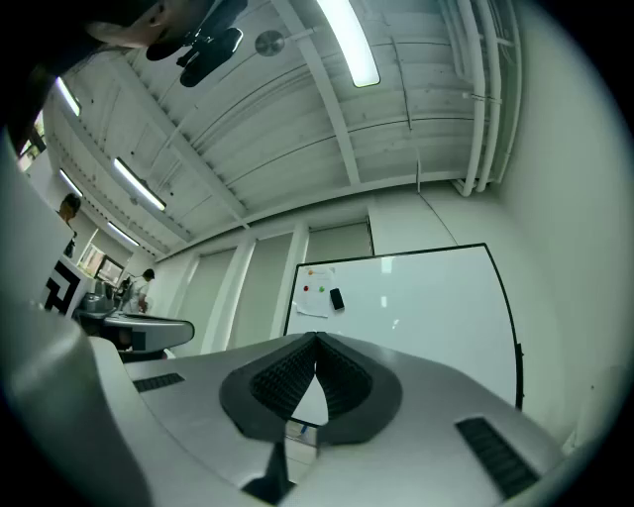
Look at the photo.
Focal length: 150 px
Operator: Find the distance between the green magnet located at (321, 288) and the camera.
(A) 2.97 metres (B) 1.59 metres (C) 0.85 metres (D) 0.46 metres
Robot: C
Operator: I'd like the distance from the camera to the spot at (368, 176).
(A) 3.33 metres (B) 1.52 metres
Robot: B
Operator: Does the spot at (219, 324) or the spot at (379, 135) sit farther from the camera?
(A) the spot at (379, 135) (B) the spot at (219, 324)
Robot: B
